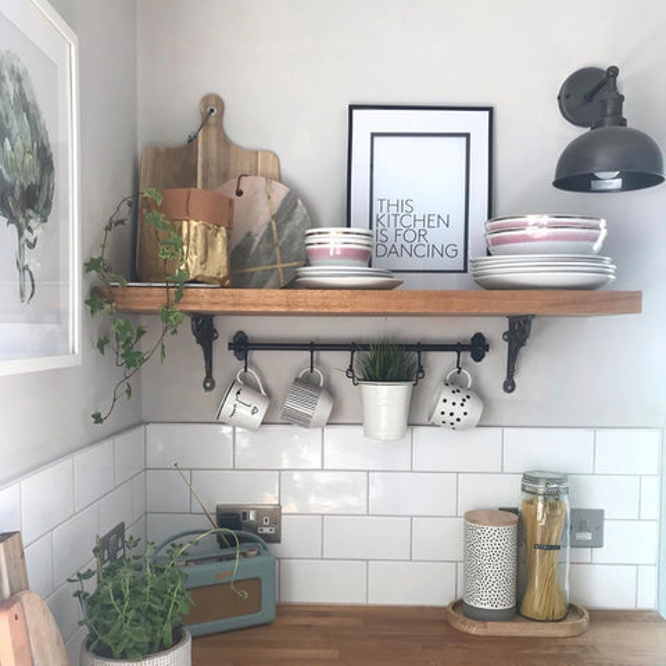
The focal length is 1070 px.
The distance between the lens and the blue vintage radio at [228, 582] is 2.1 m.
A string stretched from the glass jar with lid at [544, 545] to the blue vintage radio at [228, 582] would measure 0.6 m.
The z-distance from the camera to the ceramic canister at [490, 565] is 2.1 m.
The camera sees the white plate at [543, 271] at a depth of 1.9 m.
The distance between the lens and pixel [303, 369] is 2.2 m.
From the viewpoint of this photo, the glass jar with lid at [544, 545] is 2.1 m away.
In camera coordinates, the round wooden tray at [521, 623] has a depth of 2.1 m.
